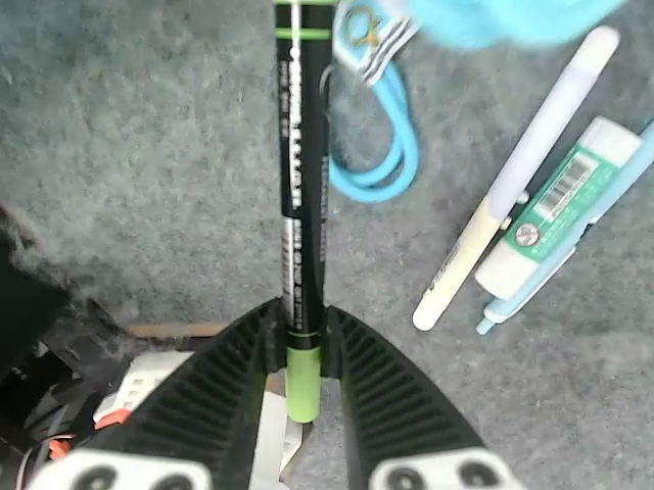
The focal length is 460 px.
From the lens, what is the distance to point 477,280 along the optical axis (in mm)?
213

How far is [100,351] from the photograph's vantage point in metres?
0.23

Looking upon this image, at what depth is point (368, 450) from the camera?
84 mm

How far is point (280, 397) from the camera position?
229 mm

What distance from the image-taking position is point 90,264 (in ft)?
0.72

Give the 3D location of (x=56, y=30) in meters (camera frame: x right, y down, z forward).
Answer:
(-0.107, -0.082, 0.175)

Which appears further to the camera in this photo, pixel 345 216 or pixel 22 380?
pixel 22 380

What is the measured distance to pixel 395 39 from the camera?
6.89 inches

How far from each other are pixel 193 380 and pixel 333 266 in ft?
0.42

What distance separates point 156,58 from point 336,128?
0.245 feet

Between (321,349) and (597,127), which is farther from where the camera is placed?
(597,127)

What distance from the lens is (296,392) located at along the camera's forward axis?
5.48 inches

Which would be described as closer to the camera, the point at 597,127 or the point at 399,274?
the point at 597,127

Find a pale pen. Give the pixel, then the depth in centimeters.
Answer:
(516,179), 19.1 centimeters

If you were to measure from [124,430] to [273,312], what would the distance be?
0.05 metres

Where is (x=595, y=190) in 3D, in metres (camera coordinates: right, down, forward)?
(0.103, -0.022, 0.185)

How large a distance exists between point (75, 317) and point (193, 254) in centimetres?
6.6

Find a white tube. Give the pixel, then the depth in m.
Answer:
[557, 204], 0.192 m

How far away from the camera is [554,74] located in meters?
0.18
